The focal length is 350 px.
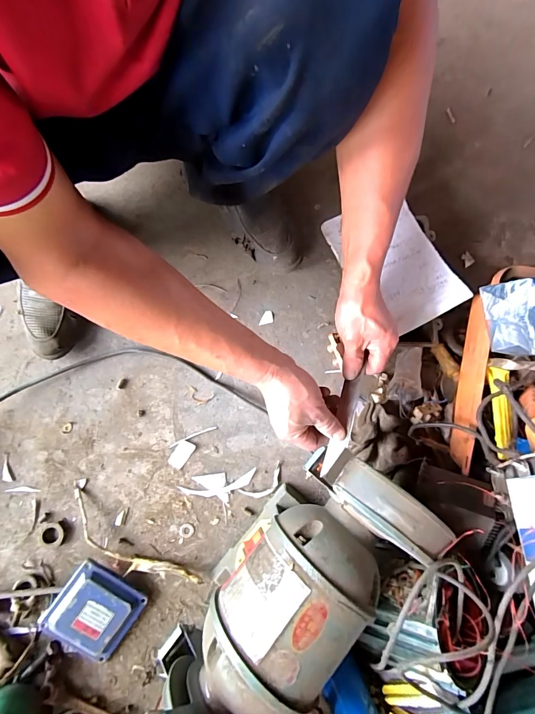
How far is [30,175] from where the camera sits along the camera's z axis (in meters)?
0.222

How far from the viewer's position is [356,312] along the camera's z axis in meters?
0.413

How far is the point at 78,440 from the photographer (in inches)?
21.56

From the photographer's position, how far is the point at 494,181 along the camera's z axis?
0.665 m

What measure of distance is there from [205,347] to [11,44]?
0.248 meters

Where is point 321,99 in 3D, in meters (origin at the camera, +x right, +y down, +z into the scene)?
(0.037, -0.175, 0.237)

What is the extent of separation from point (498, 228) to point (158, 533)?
78.5 cm

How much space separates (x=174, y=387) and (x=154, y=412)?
5.1cm

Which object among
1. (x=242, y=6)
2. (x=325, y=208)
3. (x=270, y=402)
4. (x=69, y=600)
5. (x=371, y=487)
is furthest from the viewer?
(x=325, y=208)

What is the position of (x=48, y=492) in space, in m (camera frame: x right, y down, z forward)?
(-0.343, 0.212, 0.533)

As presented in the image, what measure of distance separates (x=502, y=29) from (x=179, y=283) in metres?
0.910

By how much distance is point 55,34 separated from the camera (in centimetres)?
18.8

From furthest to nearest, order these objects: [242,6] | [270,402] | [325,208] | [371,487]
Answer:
1. [325,208]
2. [270,402]
3. [371,487]
4. [242,6]

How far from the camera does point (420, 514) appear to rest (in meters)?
0.330

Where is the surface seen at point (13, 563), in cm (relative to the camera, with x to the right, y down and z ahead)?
(-38.5, 31.3, 51.3)

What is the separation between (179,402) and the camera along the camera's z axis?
56.3 cm

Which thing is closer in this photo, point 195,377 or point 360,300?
point 360,300

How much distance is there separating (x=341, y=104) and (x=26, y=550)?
0.685 meters

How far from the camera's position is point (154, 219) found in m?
0.622

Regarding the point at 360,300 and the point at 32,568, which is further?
the point at 32,568

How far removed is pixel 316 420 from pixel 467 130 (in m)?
0.664

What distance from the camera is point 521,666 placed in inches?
17.48

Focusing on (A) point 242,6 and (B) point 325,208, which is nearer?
(A) point 242,6
